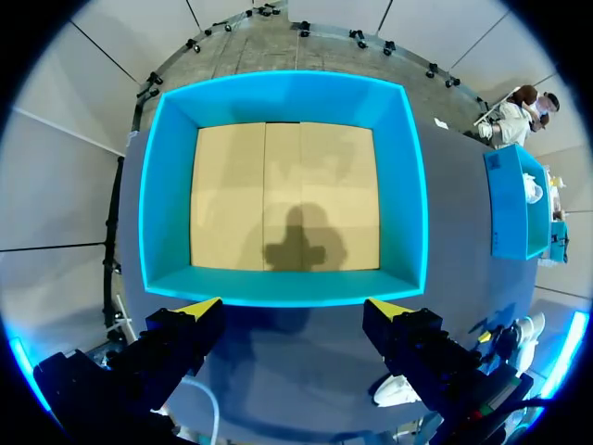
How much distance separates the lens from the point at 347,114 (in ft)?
0.993

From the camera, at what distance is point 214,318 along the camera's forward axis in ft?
0.279

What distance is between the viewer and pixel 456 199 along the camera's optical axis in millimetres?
347

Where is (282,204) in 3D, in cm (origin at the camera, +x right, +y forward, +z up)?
(-2.3, 34.2, 3.9)

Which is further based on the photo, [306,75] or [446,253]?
[446,253]

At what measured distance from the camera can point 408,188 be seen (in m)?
0.239

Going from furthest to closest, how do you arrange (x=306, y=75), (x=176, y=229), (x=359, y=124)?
(x=359, y=124)
(x=176, y=229)
(x=306, y=75)

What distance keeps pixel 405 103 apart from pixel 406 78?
1.682m

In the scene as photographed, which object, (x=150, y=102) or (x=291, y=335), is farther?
(x=150, y=102)

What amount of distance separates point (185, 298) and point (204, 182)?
222 mm

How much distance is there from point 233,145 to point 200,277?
0.805 ft

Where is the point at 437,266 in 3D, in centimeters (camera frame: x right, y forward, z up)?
(31.7, 34.6, -8.8)

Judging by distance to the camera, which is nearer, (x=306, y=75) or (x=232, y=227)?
(x=306, y=75)

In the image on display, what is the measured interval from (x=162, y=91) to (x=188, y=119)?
5.266 feet

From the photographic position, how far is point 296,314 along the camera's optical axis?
342 mm

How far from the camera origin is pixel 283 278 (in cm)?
29.7

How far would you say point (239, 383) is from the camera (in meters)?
0.340

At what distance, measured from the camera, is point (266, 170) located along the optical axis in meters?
0.341

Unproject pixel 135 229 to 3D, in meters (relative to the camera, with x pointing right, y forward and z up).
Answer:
(-0.365, 0.341, -0.006)

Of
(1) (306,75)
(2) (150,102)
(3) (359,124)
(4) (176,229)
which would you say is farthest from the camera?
(2) (150,102)

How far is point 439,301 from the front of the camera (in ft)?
1.133

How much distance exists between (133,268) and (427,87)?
7.427 feet

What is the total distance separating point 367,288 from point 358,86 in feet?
0.937
